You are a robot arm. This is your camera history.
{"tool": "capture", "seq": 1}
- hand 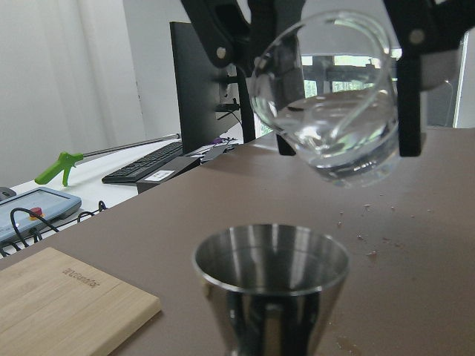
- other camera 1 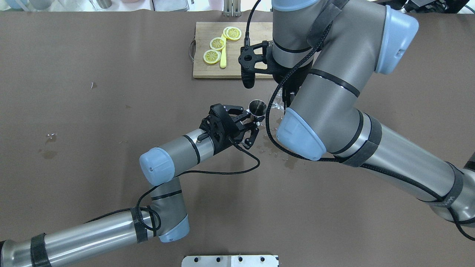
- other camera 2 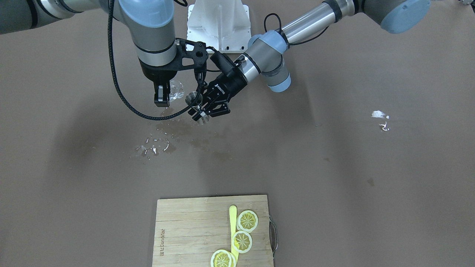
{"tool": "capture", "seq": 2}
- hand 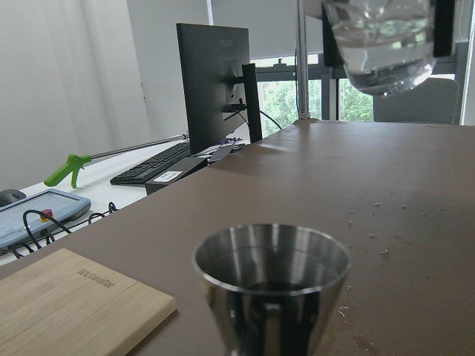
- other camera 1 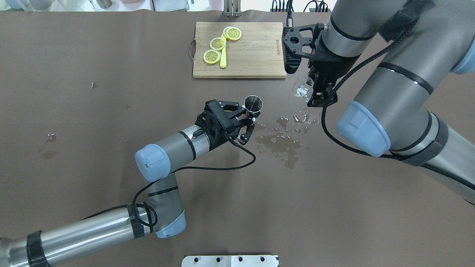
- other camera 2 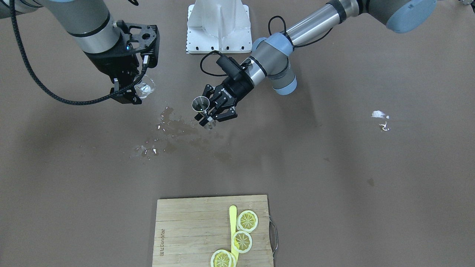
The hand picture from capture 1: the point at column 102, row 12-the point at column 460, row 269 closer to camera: The point at column 460, row 269.
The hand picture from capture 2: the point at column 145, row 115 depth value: 231.2 cm.
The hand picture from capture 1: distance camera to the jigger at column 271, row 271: 24.3 cm.
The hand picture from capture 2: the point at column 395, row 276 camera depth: 41.9 cm.
